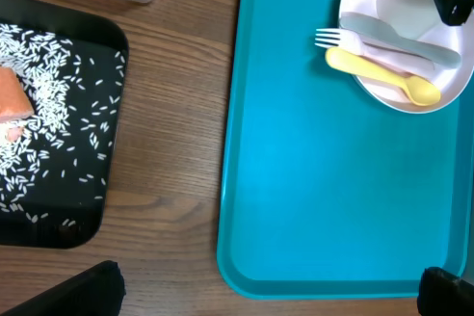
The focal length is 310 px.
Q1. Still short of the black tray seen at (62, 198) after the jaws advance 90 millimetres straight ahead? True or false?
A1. true

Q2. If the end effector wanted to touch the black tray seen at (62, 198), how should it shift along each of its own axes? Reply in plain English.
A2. You'd move 184 millimetres to the left, 73 millimetres down and 162 millimetres forward.

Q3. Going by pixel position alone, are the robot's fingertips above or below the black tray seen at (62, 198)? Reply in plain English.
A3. The robot's fingertips appear below the black tray seen at (62, 198) in the image.

